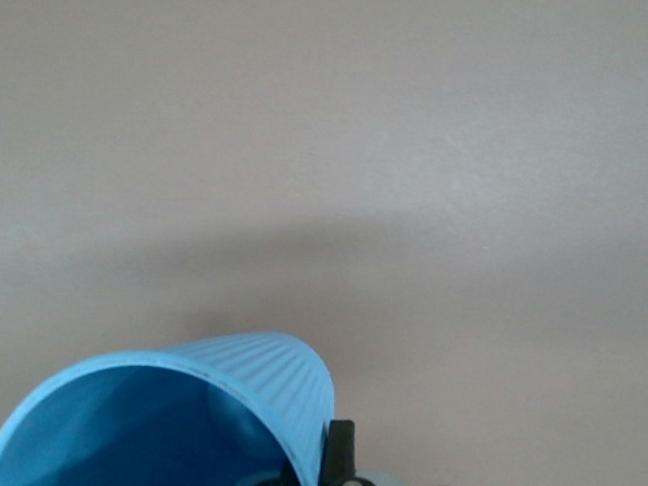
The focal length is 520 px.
camera-to-point at x=380, y=343 distance: 385 millimetres
direct distance the point at x=266, y=294–the point at x=50, y=307: 169 millimetres
the point at x=417, y=144 depth from viewpoint: 369 millimetres
